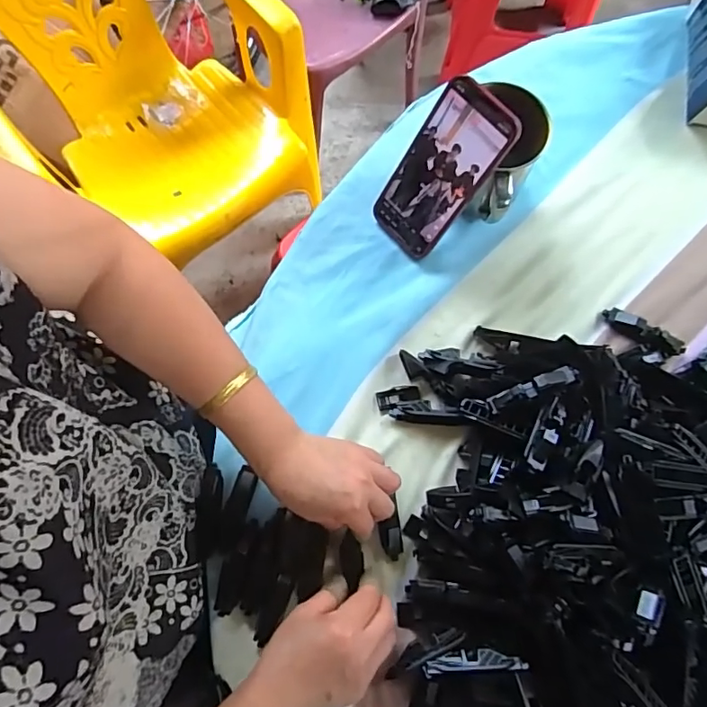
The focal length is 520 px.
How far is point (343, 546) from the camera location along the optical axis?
46.9cm

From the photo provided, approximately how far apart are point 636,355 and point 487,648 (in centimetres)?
28.9

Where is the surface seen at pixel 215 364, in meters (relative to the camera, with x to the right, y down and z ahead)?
(-0.103, 0.008, 0.390)

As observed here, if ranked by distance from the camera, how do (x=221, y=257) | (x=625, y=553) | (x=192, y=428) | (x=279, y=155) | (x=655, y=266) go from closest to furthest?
1. (x=625, y=553)
2. (x=192, y=428)
3. (x=655, y=266)
4. (x=279, y=155)
5. (x=221, y=257)

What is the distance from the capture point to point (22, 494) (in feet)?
0.676

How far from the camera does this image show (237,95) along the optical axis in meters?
1.131

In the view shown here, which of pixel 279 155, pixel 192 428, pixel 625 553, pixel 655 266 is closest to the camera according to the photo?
pixel 625 553

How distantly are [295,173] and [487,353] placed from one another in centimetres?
73.7

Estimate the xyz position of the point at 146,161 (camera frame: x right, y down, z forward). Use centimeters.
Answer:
(-44.9, -41.6, 112.9)

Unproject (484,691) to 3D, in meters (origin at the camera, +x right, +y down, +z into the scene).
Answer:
(0.102, 0.262, 0.405)

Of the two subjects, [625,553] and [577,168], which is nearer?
[625,553]

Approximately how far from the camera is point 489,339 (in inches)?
19.98

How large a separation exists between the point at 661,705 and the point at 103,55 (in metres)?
1.363

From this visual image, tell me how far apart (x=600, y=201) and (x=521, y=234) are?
0.324ft

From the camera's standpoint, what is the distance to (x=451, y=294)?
53.1cm

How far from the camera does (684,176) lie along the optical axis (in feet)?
1.896

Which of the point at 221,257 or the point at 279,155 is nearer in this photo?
the point at 279,155

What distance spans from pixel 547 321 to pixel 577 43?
0.362m

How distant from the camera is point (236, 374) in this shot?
15.72 inches

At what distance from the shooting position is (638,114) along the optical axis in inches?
23.55

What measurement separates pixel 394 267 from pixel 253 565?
1.037ft

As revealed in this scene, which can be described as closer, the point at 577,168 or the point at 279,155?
the point at 577,168

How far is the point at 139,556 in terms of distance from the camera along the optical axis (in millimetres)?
333
